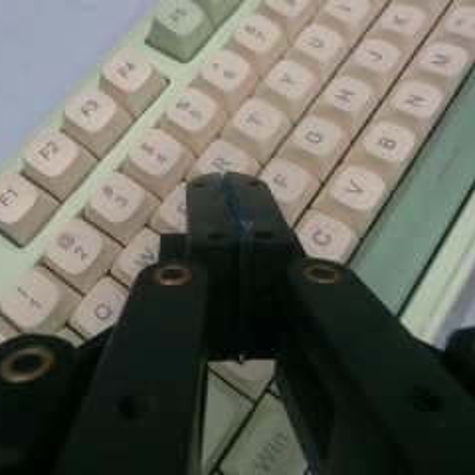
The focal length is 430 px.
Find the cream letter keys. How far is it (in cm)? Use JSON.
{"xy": [293, 149], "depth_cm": 13.3}
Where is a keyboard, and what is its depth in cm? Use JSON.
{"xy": [472, 179], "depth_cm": 12.7}
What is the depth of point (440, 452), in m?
0.046
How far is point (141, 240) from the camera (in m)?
0.125
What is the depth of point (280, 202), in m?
0.126
